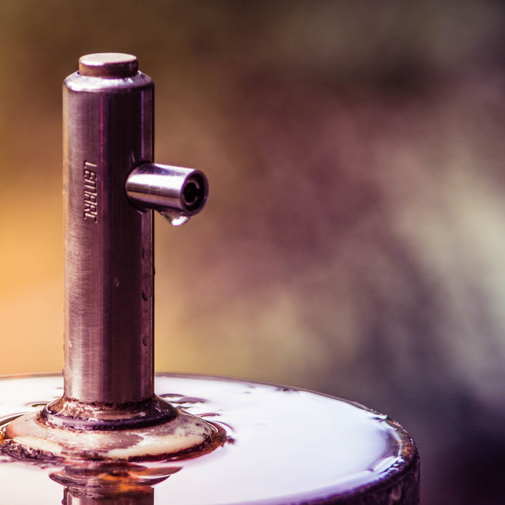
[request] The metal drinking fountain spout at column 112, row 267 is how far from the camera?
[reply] 587 mm.
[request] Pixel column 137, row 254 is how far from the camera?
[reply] 590 mm.
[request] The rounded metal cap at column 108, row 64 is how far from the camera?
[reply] 585 mm.
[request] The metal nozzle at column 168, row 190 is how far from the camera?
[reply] 571 mm.
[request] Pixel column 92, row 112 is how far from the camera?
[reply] 583 mm.
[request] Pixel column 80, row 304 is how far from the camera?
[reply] 592 mm.
